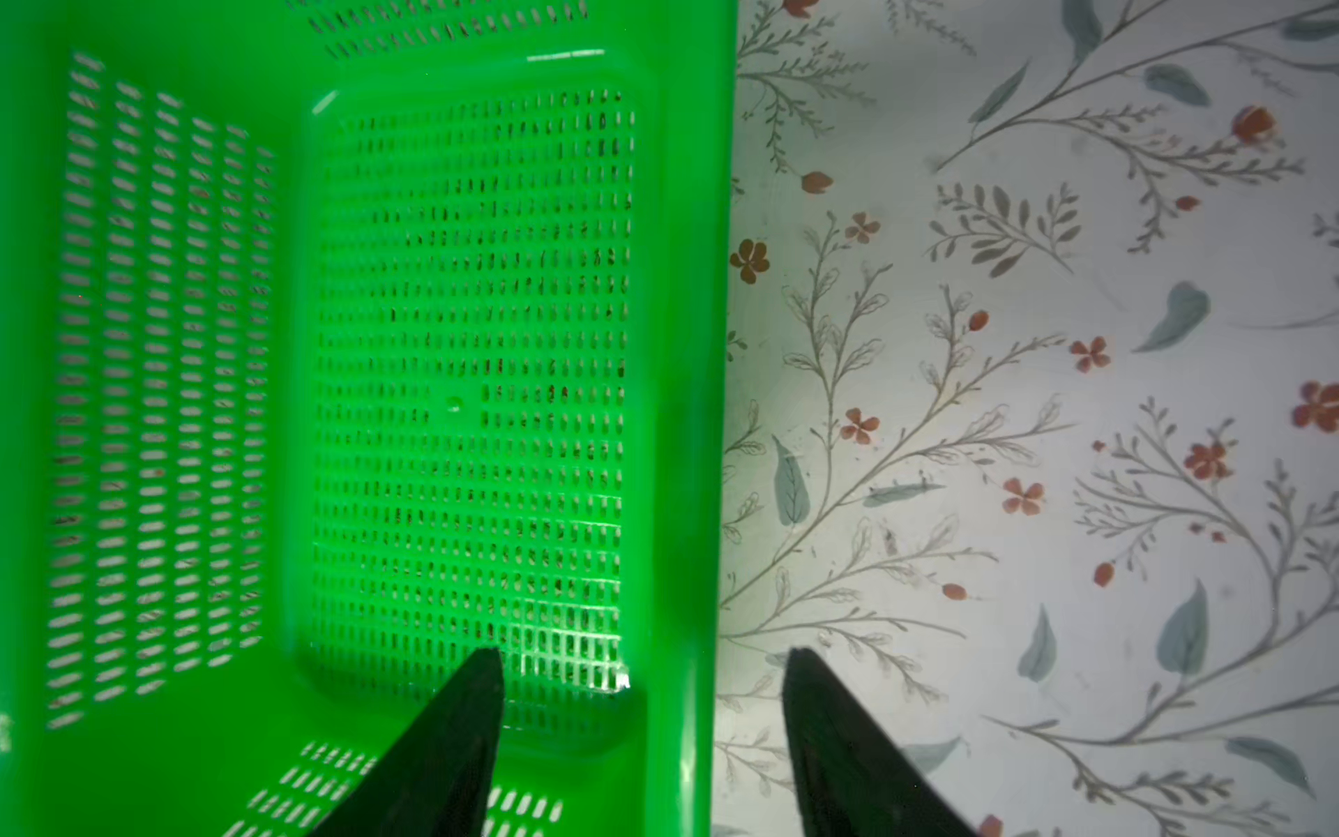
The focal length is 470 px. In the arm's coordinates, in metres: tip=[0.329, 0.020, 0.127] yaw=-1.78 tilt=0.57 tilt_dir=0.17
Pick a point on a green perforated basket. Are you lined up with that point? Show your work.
Green perforated basket: pixel (365, 228)
Spot straight below the gripper: (657, 638)
Offset right in the picture ≈ -0.171 m
Offset up in the picture ≈ 0.147 m
Picture right, in the arm's axes = (cos(yaw), sin(yaw)) = (cos(-1.78), sin(-1.78)) = (-0.208, -0.978)
Picture up, in the arm's axes = (-sin(yaw), cos(yaw)) = (0.978, -0.208)
Move = offset right · picture right + offset up · picture up = -0.171 · (-0.208, -0.978) + 0.147 · (0.978, -0.208) = (0.179, 0.137) m
New position = tip + move = (0.329, 0.020) + (0.179, 0.137) = (0.508, 0.157) m
Length of the move = √(0.179² + 0.137²) = 0.225 m
Lined up (within 0.02 m)? 0.225 ≥ 0.02, so no
